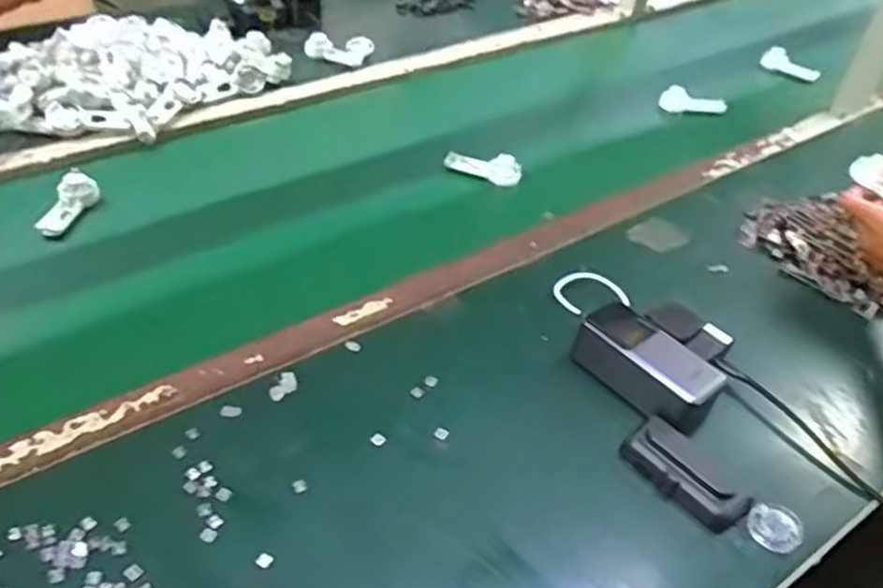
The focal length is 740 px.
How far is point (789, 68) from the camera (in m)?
1.185
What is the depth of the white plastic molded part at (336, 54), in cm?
112.8
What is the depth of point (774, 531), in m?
0.584
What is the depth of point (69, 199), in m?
0.786
